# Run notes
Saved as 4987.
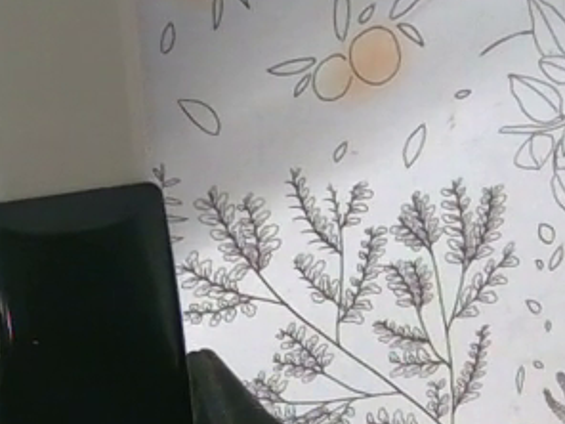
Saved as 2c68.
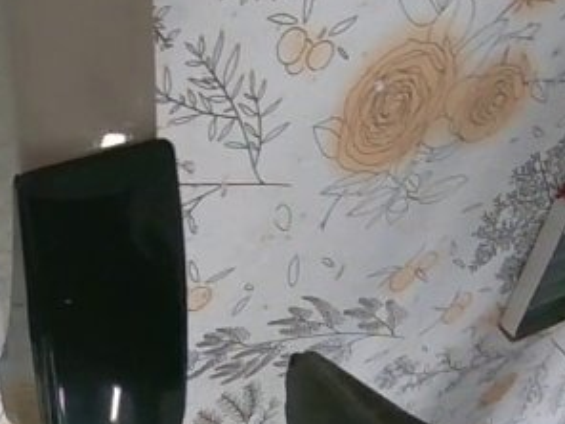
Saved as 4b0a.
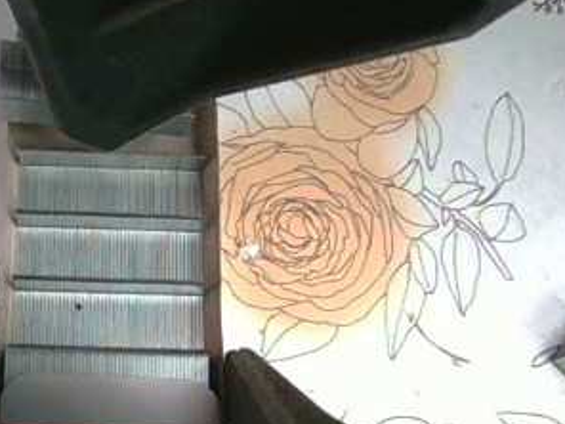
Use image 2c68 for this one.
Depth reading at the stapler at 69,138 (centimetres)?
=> 11.1
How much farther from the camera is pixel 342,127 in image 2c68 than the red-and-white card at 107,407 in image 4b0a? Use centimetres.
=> 9.4
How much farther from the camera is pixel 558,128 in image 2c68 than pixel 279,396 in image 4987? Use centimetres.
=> 8.8
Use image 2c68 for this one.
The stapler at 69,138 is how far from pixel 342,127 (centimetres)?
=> 13.1
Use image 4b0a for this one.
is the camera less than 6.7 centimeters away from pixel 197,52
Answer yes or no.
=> No.
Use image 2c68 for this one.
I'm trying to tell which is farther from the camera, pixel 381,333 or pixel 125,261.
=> pixel 381,333
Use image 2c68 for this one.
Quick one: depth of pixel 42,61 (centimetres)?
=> 10.5
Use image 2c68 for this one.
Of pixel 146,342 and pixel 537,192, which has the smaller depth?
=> pixel 146,342
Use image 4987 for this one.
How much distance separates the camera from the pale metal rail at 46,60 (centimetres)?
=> 11.1
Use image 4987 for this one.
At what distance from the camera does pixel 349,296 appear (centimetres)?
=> 20.7
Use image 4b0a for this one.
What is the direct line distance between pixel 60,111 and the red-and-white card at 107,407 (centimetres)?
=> 5.2
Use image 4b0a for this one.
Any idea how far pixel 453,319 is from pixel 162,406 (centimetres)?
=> 6.1
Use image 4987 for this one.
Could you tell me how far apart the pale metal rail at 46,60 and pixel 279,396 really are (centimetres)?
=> 12.8
